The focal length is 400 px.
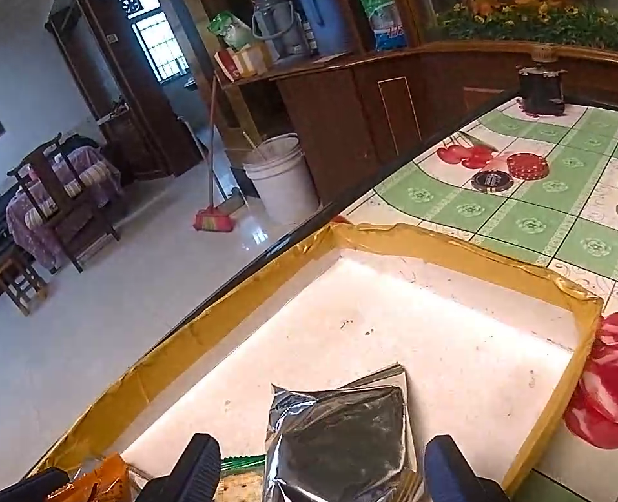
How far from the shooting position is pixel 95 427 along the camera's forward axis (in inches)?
7.51

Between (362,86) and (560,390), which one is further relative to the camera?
(362,86)

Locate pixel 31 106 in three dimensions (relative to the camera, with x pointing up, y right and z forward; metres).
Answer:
(1.875, -3.125, 3.572)

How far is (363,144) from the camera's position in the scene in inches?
57.45

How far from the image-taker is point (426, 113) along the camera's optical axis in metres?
1.335

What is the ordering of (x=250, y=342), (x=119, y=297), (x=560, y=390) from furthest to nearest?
(x=119, y=297)
(x=250, y=342)
(x=560, y=390)

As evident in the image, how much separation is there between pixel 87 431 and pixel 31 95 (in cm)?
496.2

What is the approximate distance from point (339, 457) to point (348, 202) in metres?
0.234

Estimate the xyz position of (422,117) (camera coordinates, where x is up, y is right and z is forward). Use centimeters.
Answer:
(49.9, 39.5, 134.7)

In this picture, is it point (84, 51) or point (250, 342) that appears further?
point (84, 51)

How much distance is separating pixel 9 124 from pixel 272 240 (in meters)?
3.899

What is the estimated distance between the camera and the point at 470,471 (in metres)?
0.077

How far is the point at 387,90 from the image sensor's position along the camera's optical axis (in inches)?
51.41

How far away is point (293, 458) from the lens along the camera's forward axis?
136 millimetres

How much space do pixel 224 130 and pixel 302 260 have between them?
2156 mm

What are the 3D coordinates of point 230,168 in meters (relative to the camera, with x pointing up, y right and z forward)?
(0.533, -0.484, 2.444)

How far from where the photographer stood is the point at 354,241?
0.862 feet

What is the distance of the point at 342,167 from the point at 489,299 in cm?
148.4

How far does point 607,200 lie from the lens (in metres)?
0.252

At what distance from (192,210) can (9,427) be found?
1811mm

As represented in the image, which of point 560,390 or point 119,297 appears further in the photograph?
point 119,297

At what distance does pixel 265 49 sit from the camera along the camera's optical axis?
5.436 feet

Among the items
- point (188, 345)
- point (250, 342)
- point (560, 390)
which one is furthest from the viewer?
point (250, 342)
